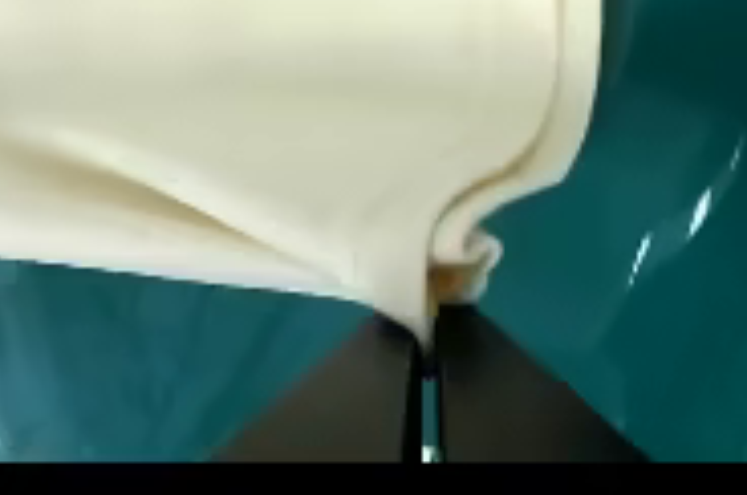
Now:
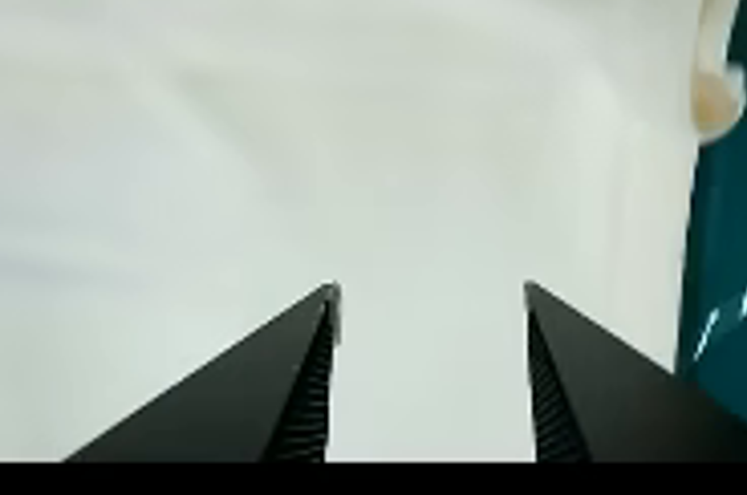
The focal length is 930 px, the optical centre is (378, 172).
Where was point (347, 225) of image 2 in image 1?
out of view
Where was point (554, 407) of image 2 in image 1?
on the gripper
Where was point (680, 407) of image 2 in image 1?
on the gripper
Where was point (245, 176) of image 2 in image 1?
out of view
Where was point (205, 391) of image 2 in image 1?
on the gripper
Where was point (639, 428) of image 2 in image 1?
on the gripper
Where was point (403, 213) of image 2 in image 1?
out of view
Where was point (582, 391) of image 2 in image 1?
on the gripper
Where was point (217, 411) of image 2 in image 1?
on the gripper
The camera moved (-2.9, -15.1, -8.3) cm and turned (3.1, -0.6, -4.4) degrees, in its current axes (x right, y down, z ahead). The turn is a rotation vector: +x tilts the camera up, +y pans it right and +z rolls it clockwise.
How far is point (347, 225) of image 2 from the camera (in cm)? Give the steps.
In image 1: out of view, so can't triangulate
Depth by eye ~ 29.5 cm
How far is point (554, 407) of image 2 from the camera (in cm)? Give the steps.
In image 1: it moves with the camera, so can't triangulate
Depth by eye ~ 15.7 cm
